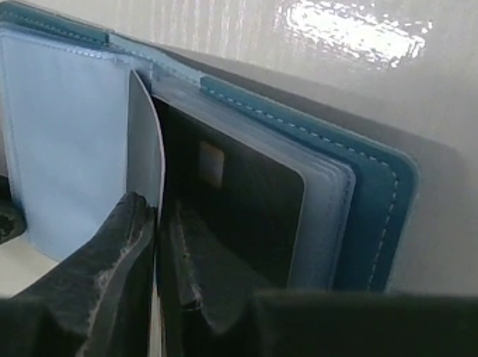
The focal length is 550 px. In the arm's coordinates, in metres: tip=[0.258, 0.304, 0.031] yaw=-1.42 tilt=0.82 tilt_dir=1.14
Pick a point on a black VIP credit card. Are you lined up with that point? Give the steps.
Black VIP credit card: pixel (247, 196)
Spot straight below the gripper: (204, 178)
Offset right in the image ≈ 0.026 m
Offset up in the image ≈ 0.012 m, ignoring height (the point only appears below the landing spot because of the viewpoint)
Image right, in the arm's axes = (cos(yaw), sin(yaw)) = (cos(-1.42), sin(-1.42)) = (0.150, -0.989)
Image up, in the arm's axes = (-sin(yaw), cos(yaw)) = (0.989, 0.150)
Move = offset right * image right + offset up * image up = 0.026 * (0.150, -0.989) + 0.012 * (0.989, 0.150) = (0.016, -0.024) m
New position = tip + move = (0.258, 0.304) + (0.016, -0.024) = (0.274, 0.280) m
Distance to move = sqrt(0.016^2 + (-0.024)^2) = 0.029 m
Lined up (within 0.02 m)? 0.029 >= 0.02, so no
